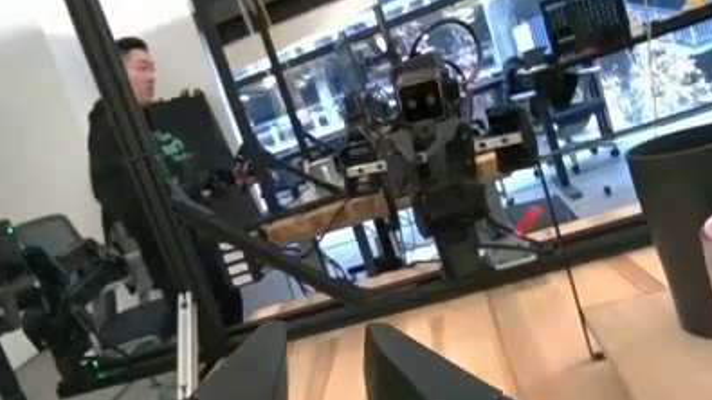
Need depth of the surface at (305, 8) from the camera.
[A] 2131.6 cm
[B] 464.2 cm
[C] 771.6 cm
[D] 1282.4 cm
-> [B] 464.2 cm
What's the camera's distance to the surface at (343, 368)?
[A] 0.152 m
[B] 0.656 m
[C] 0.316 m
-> [B] 0.656 m
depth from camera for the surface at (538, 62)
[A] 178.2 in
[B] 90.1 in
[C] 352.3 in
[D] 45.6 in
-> [A] 178.2 in
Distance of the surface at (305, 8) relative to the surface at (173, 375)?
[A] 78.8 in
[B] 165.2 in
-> [B] 165.2 in
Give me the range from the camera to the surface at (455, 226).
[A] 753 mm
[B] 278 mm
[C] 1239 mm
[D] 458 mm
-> [A] 753 mm
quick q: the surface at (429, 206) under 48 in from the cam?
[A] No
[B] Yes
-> [B] Yes
